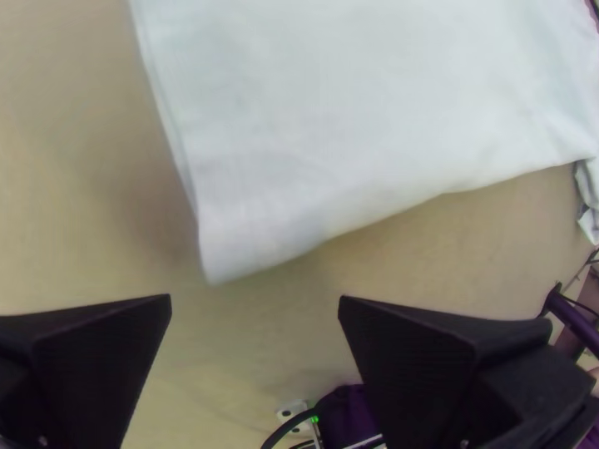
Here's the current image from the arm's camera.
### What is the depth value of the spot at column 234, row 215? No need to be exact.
~13cm

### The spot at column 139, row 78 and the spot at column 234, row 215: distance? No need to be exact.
~8cm

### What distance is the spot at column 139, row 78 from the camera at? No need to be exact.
~10cm

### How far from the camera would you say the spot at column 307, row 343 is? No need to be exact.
~18cm

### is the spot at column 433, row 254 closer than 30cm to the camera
Yes

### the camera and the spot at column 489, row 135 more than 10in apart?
No

